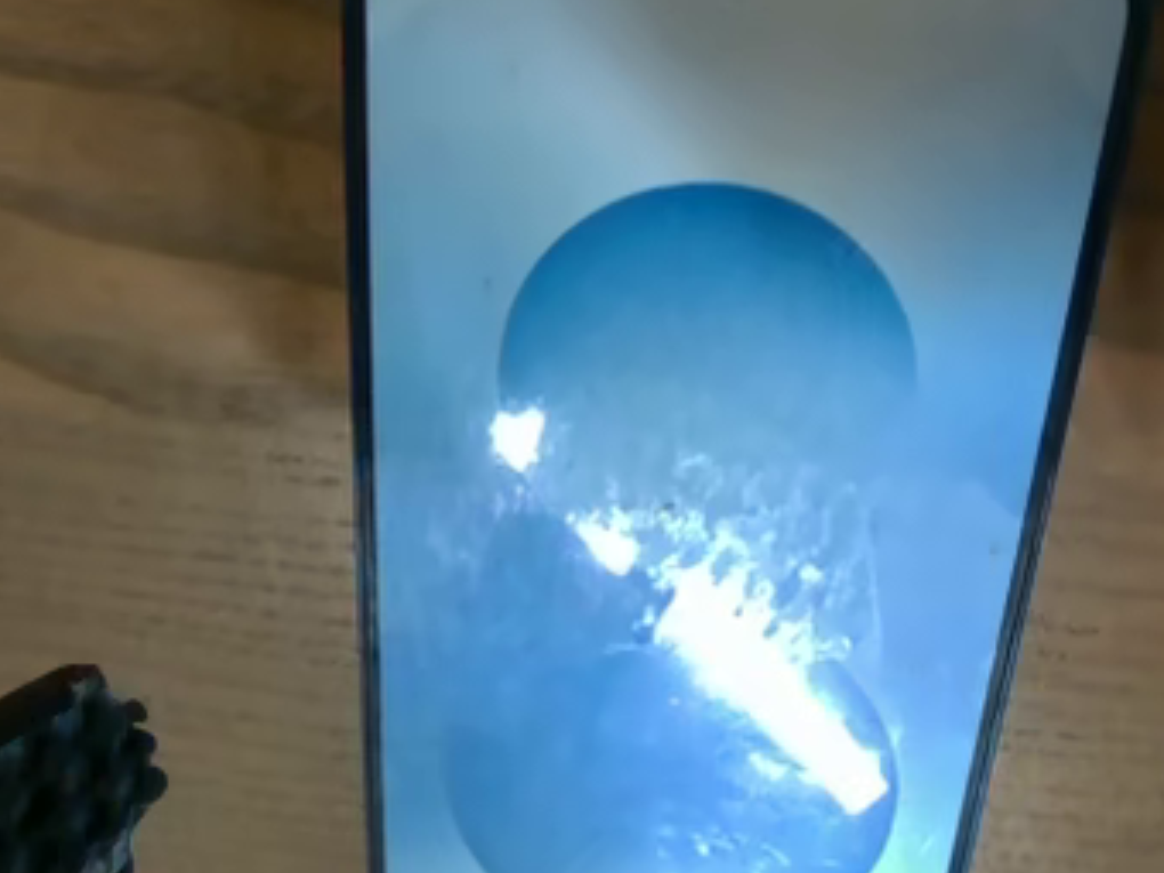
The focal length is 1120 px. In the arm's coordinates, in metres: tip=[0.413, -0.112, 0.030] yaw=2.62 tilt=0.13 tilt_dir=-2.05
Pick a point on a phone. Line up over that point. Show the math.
Phone: at (713, 419)
Where the gripper would land: (662, 568)
Offset right in the picture: about 0.006 m
Offset up in the picture: about 0.018 m
Picture right, in the arm's axes = (cos(yaw), sin(yaw)) = (cos(2.62), sin(2.62)) = (-0.867, 0.498)
Picture up, in the arm's axes = (-sin(yaw), cos(yaw)) = (-0.498, -0.867)
Move = offset right * picture right + offset up * picture up = 0.006 * (-0.867, 0.498) + 0.018 * (-0.498, -0.867) = (-0.014, -0.013) m
New position = tip + move = (0.413, -0.112) + (-0.014, -0.013) = (0.399, -0.125) m
Length of the move = sqrt((-0.014)^2 + (-0.013)^2) = 0.019 m
Lined up already (within 0.02 m)? 0.019 < 0.02, so yes
